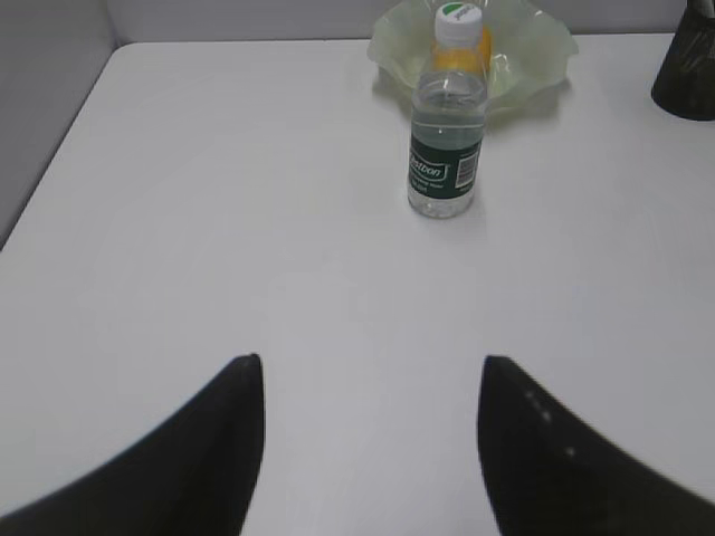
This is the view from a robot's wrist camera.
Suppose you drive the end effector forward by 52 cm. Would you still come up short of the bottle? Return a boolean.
false

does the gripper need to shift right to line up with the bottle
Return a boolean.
true

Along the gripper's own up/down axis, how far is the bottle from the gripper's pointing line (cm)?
up 3.8 cm

